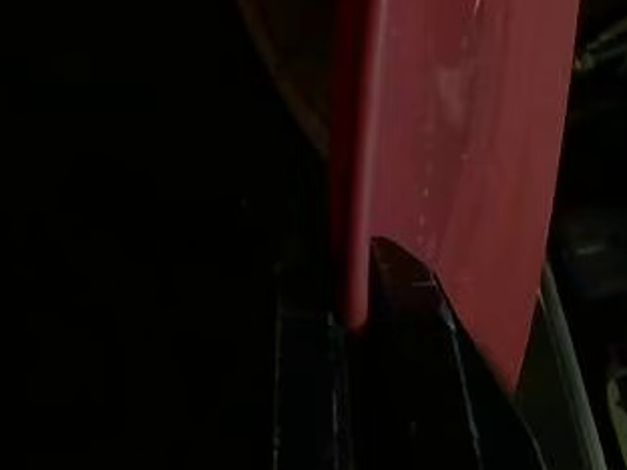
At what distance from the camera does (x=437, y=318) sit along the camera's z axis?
0.084 m

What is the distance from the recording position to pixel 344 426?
3.05 inches

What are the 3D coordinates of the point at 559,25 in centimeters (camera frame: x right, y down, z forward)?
(7.6, -6.6, 25.0)

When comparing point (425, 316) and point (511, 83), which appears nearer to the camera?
point (425, 316)

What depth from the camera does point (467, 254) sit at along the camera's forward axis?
210 millimetres

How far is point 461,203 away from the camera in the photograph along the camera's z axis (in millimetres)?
205

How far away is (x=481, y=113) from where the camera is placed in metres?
0.211

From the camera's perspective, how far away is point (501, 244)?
0.230m

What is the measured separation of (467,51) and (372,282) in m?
0.123

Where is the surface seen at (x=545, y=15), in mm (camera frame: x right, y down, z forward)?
(69, -66, 240)

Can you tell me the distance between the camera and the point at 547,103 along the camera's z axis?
250mm

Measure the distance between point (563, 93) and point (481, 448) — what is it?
207 mm

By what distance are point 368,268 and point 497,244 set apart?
0.481ft

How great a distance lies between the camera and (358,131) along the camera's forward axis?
85mm

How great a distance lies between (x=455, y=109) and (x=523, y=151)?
5.4 cm

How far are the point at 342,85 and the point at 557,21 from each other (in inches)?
7.22

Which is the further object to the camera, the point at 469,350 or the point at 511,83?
the point at 511,83

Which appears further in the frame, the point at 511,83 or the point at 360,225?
the point at 511,83

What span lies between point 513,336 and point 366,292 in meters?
0.160

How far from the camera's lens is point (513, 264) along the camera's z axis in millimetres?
237

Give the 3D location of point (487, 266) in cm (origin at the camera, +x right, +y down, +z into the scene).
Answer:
(4.7, 0.7, 22.2)
